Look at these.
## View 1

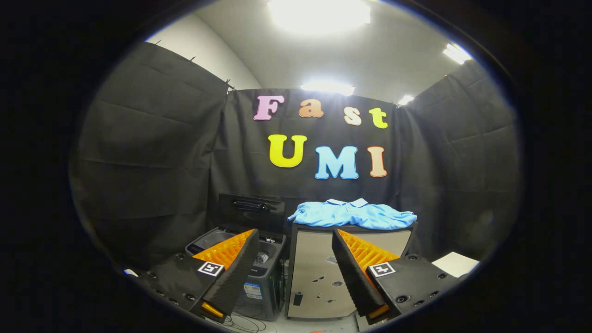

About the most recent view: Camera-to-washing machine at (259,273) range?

around 0.38 m

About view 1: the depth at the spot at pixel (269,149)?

around 1.25 m

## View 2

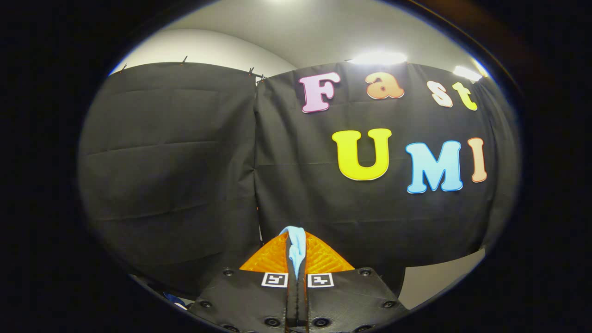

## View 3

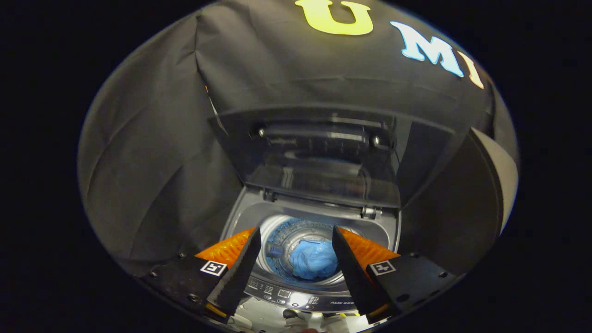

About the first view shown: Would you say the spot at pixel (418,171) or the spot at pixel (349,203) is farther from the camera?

the spot at pixel (418,171)

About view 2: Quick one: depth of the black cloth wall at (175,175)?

around 0.52 m

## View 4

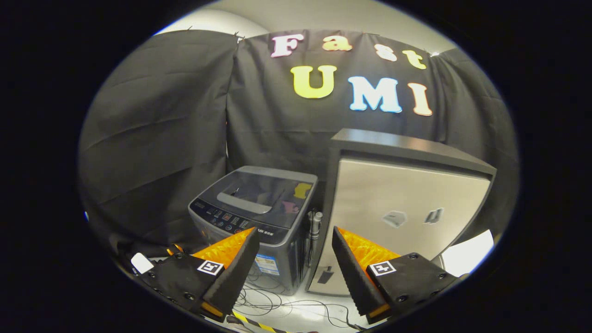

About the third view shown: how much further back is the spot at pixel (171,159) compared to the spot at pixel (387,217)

around 0.17 m

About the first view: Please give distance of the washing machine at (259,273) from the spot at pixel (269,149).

around 1.07 m

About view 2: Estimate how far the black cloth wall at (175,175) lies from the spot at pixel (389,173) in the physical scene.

around 1.06 m

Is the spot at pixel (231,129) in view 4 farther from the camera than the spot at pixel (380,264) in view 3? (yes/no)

yes

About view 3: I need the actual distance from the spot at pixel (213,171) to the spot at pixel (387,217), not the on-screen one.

around 0.70 m

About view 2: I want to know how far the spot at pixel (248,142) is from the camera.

around 0.84 m

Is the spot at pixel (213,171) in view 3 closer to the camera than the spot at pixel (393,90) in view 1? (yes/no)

yes

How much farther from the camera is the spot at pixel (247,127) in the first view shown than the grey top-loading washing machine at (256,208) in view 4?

0.81 m

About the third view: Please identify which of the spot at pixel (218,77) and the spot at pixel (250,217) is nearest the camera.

the spot at pixel (250,217)

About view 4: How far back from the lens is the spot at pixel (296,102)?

around 0.93 m

